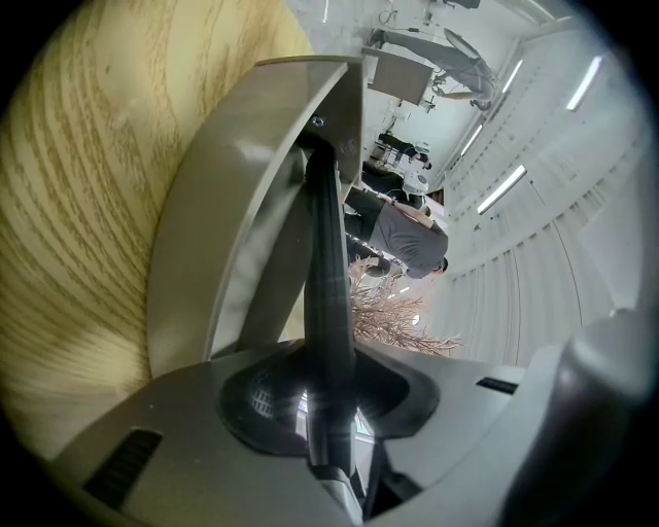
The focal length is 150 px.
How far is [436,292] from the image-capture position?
2.455 metres

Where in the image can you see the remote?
[327, 258]

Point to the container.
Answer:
[248,207]

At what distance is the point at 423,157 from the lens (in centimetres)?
333.5

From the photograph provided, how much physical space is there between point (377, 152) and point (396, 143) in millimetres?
649

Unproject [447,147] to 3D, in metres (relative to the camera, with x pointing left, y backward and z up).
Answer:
(-4.029, -3.692, 3.859)

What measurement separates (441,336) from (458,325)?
0.351m

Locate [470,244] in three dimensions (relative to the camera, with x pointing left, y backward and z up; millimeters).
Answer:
(-2747, -2351, 359)

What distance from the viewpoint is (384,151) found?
3826 millimetres

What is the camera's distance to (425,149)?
3.248m

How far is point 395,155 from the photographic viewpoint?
3.740 m

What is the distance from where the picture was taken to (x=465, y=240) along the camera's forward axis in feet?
8.222

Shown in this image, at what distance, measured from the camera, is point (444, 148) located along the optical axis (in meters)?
3.776

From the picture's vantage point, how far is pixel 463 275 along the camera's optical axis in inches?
88.56
